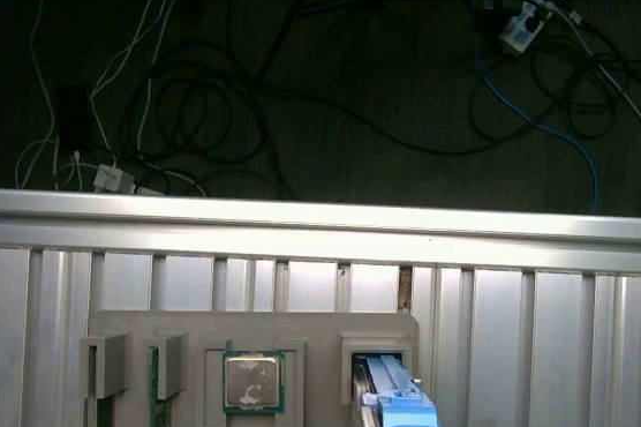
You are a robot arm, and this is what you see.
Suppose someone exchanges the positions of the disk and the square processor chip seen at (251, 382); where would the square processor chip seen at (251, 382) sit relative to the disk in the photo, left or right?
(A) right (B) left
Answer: A
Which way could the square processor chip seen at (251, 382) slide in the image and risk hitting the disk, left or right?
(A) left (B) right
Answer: B
